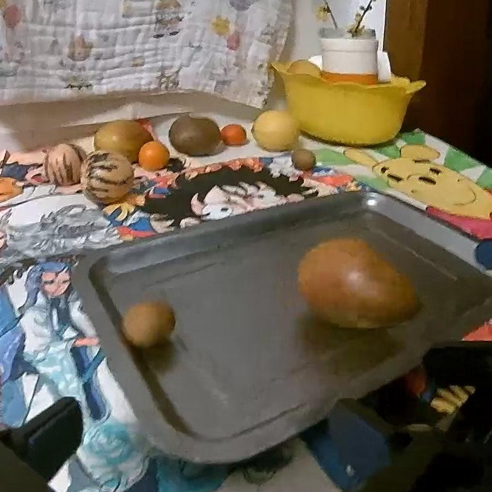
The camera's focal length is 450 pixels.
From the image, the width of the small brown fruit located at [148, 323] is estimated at 3.0 cm.
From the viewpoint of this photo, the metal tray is 23.1 cm away.
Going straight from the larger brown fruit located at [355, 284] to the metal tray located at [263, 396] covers 8.0 cm.
